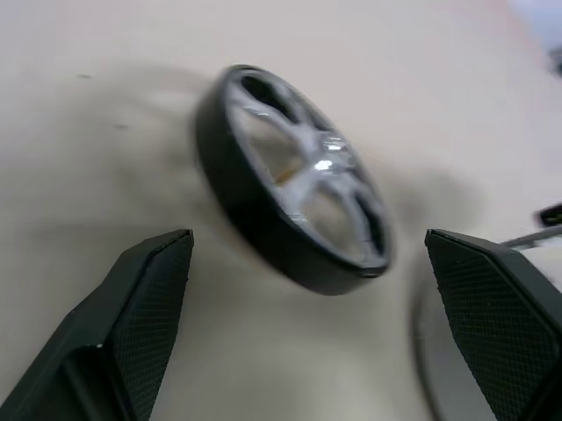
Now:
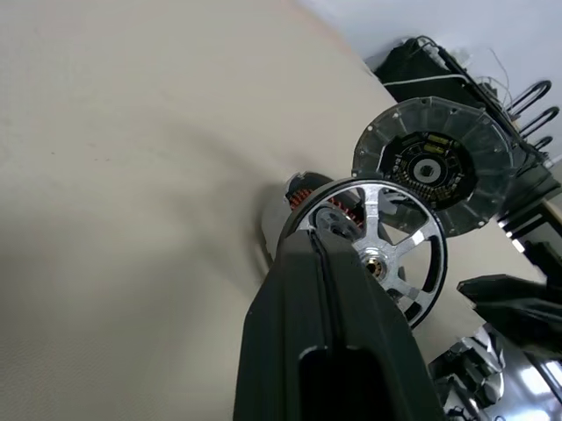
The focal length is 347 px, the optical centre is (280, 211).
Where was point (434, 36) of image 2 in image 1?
out of view
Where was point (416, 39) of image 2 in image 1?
out of view
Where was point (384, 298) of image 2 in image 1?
on the gripper
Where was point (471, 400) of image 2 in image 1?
out of view
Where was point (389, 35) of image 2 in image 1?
out of view
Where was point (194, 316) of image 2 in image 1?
out of view
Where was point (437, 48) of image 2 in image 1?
out of view
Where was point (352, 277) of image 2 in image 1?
on the gripper
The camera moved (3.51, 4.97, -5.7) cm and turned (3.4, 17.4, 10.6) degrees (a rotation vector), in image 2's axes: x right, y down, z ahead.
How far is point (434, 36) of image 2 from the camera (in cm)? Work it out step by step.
In image 1: out of view, so can't triangulate
Estimated depth ≈ 100.5 cm
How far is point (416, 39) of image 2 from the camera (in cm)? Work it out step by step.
In image 1: out of view, so can't triangulate
Estimated depth ≈ 97.3 cm
